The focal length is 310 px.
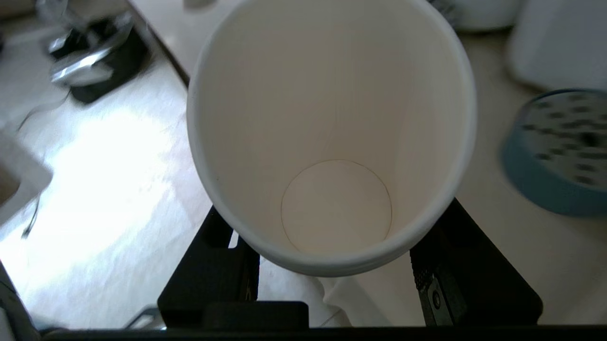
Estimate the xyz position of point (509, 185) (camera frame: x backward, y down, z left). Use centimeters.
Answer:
(-32.9, 1.8, -22.0)

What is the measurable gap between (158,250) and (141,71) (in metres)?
1.386

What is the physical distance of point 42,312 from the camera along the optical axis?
1.326m

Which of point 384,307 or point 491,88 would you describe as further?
point 491,88

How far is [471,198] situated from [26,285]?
1.878m

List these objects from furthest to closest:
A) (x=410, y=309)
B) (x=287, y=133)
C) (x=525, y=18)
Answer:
(x=525, y=18)
(x=410, y=309)
(x=287, y=133)

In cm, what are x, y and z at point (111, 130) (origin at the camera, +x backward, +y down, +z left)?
(-189.4, -23.6, 117.3)

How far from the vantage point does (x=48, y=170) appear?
1810mm

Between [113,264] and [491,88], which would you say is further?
[113,264]

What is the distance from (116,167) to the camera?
1716mm

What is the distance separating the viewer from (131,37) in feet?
6.806

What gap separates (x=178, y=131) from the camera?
5.829 ft

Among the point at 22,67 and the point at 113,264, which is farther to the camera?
the point at 22,67

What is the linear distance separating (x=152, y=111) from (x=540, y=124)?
2.011 metres

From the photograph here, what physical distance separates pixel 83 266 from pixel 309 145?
5.480 feet

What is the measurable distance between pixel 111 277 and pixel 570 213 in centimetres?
158.4

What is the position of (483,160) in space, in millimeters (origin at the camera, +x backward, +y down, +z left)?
(-351, -10, -205)

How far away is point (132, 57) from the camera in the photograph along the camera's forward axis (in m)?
2.126

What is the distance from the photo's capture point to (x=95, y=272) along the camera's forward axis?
4.535 ft

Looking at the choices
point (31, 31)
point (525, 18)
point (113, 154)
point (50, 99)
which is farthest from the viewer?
point (31, 31)

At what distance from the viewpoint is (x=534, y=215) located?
1.006 ft

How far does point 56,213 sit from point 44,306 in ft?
1.603

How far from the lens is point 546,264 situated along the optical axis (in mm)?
279
